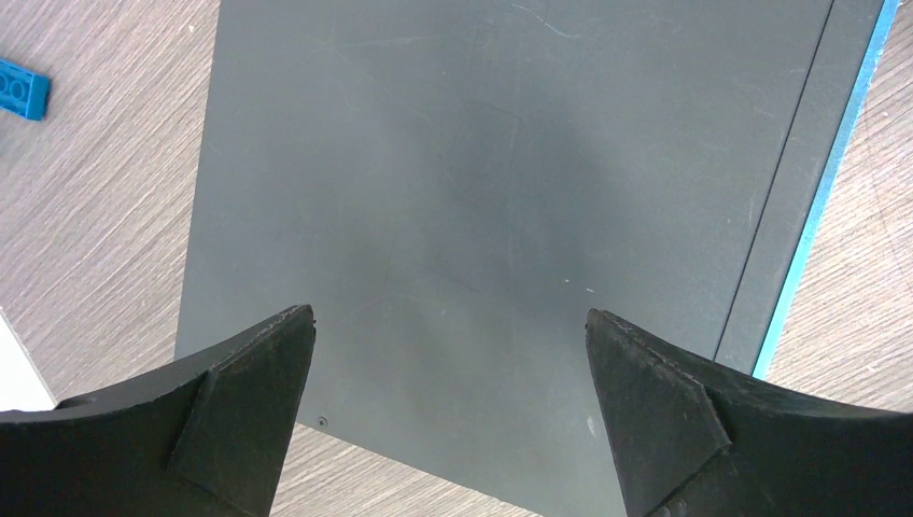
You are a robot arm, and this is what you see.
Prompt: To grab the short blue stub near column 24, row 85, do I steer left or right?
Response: left

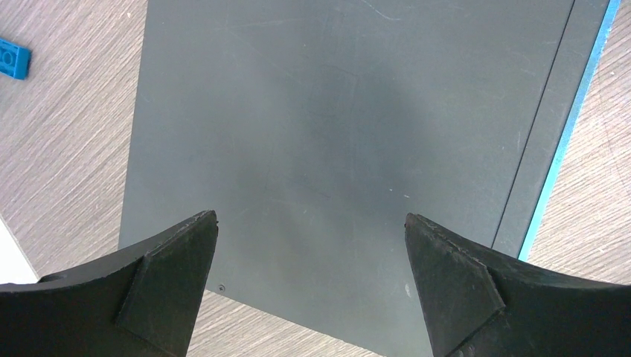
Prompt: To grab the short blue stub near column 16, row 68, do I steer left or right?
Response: left

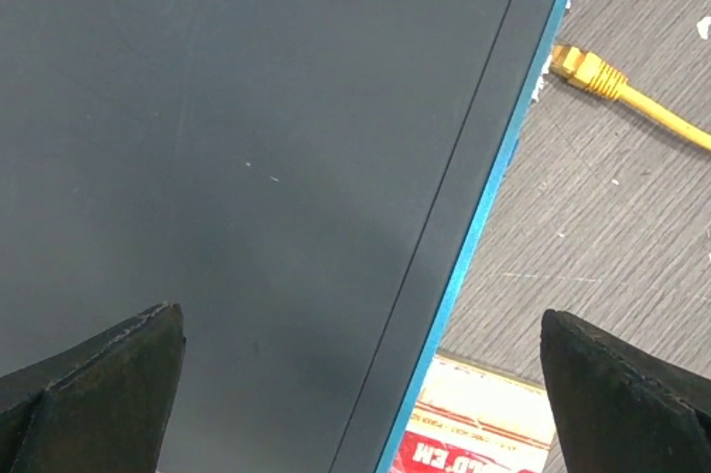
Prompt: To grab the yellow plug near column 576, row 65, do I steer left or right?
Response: right

